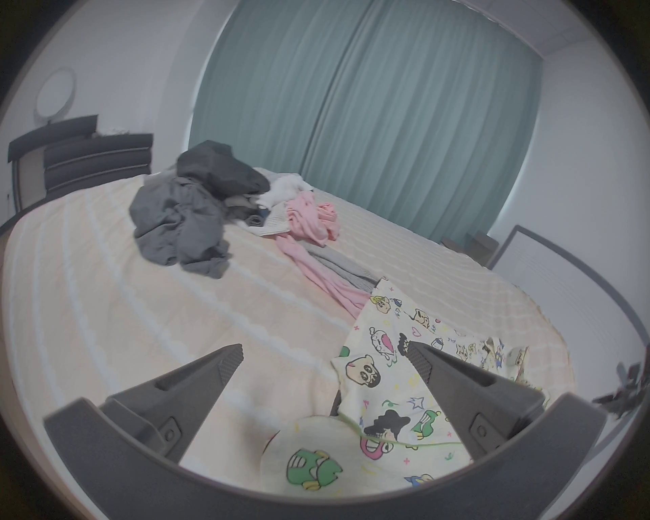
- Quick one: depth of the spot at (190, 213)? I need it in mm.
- It's 240 millimeters away.
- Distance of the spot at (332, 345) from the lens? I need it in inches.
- The camera is 8.5 inches from the spot at (332, 345).
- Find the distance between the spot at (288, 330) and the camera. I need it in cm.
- About 21.5 centimeters.
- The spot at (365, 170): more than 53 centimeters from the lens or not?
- Yes.
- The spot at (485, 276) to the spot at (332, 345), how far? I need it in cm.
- Straight line: 89.5 centimeters.
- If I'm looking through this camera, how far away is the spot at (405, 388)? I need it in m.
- That's 0.168 meters.
